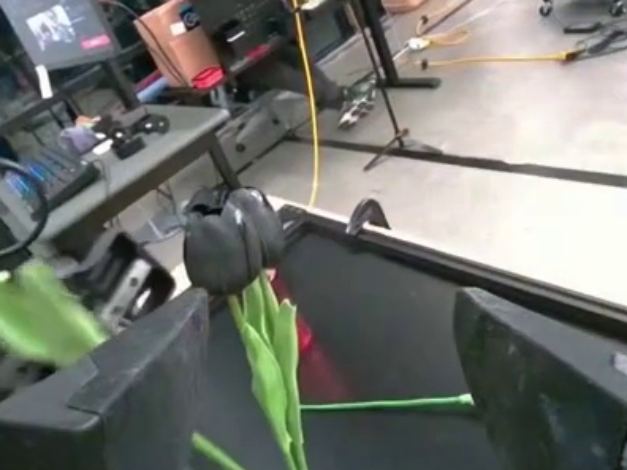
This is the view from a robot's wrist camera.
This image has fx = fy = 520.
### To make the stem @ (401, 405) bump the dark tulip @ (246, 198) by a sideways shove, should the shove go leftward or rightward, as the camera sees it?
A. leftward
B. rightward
A

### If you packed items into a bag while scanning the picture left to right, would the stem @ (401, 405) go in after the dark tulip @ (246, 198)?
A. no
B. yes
B

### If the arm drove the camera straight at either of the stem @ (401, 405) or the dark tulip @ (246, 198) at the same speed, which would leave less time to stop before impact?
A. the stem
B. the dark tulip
B

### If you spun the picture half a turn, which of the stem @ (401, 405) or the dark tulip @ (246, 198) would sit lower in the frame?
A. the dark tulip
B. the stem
A

